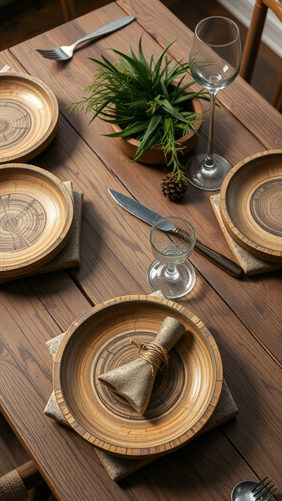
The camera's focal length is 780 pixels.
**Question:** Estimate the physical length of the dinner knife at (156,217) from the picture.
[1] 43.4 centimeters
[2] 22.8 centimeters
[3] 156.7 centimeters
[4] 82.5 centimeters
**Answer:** 2

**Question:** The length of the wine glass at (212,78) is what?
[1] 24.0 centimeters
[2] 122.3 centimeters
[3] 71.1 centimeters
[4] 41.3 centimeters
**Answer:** 1

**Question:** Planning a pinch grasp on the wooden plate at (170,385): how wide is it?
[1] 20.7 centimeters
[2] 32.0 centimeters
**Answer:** 1

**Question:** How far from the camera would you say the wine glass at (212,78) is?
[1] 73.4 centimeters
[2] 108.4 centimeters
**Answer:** 2

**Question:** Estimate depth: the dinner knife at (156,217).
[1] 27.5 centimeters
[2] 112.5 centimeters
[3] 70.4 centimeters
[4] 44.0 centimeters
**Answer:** 2

